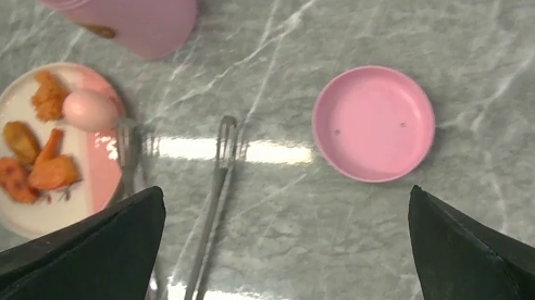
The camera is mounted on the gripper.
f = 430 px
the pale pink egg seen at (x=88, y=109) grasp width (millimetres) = 54
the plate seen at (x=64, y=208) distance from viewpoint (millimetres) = 491
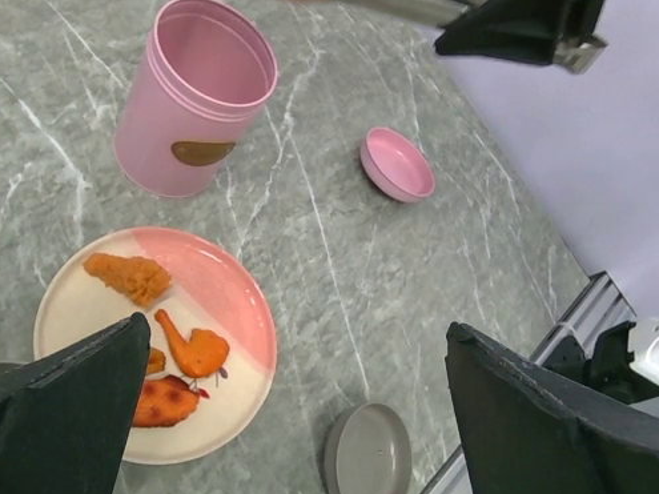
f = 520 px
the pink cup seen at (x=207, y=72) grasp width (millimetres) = 97
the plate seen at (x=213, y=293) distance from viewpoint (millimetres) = 498
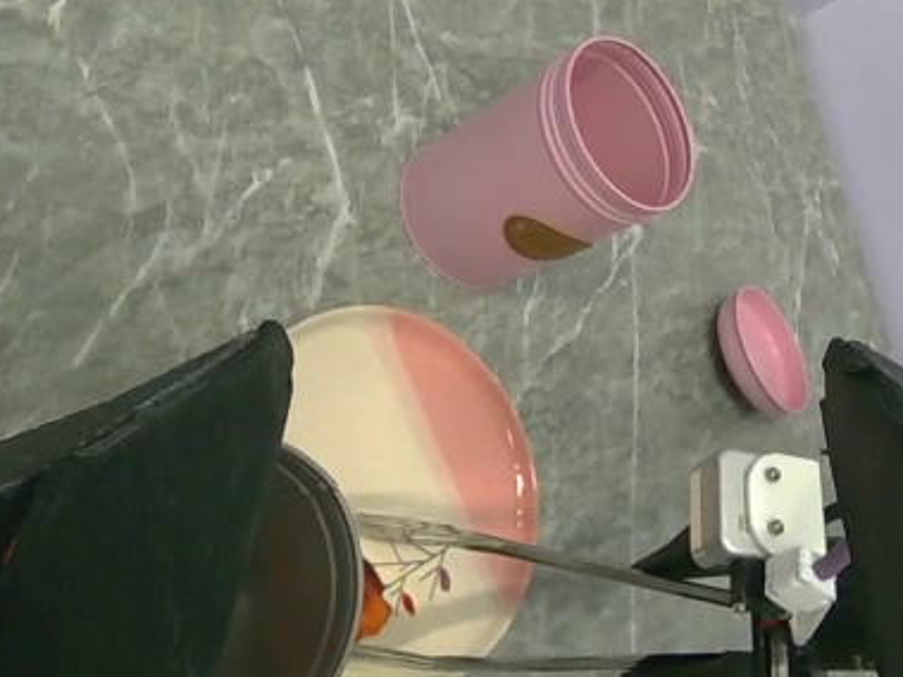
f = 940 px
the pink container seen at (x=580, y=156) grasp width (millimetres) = 100
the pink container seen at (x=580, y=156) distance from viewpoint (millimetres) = 491
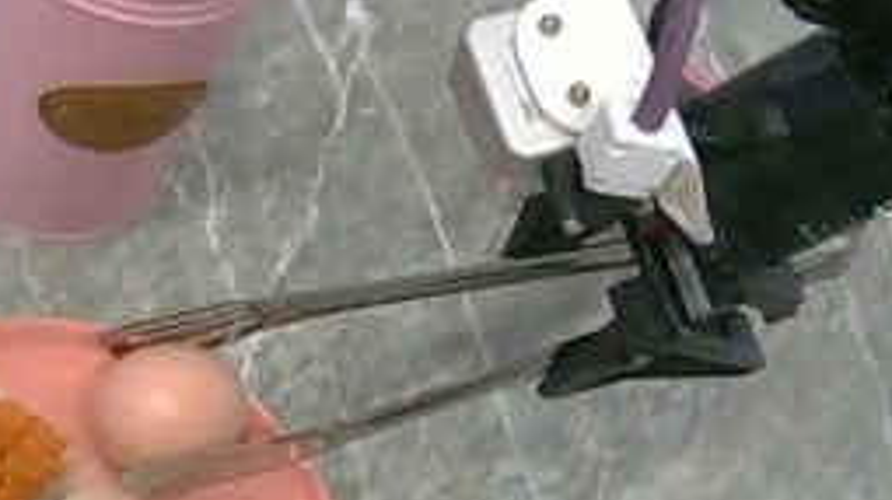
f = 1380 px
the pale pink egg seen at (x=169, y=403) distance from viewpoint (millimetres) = 480
